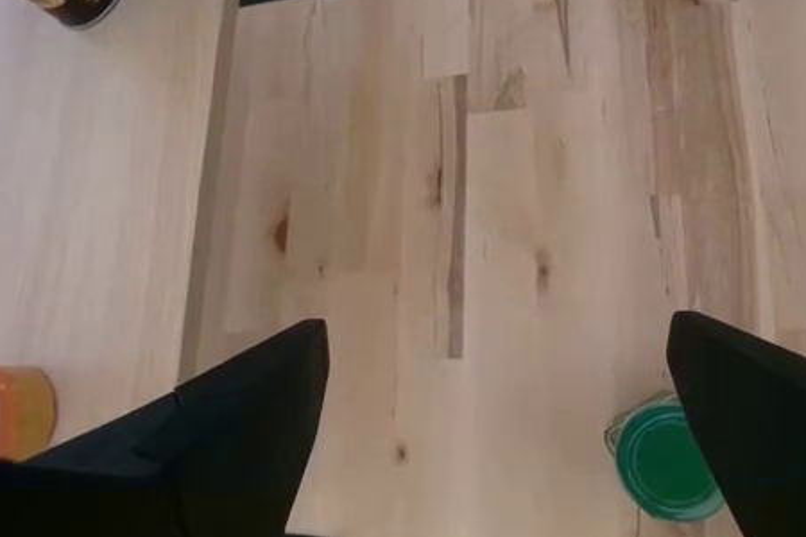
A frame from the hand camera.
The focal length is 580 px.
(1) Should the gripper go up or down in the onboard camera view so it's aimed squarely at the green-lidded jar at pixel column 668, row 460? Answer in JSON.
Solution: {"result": "down"}
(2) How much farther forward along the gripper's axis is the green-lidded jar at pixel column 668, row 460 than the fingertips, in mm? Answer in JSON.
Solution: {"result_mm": 86}
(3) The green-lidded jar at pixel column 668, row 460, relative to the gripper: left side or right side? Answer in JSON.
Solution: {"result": "right"}
